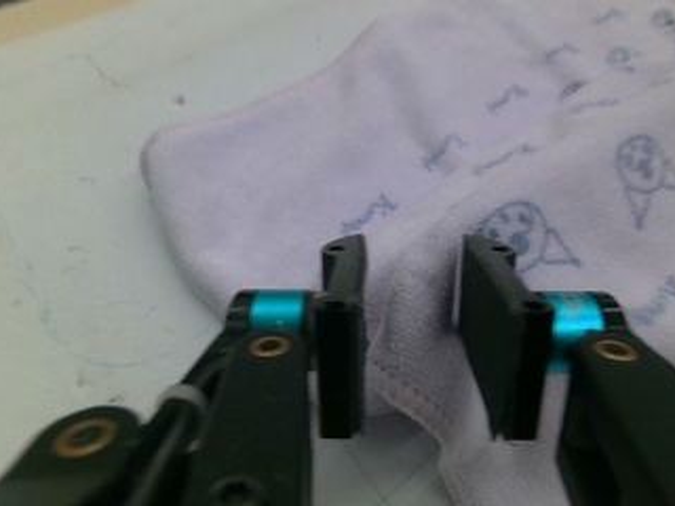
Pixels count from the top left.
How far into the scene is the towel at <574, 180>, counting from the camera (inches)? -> About 5.7 inches.
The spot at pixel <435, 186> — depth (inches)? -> Around 7.3 inches.
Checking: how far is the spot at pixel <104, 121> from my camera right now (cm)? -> 22.1 centimeters.
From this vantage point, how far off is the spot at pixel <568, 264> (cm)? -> Maybe 13.5 centimeters.
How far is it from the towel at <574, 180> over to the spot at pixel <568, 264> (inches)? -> About 1.2 inches apart.
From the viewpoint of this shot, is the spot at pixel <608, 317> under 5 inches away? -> yes
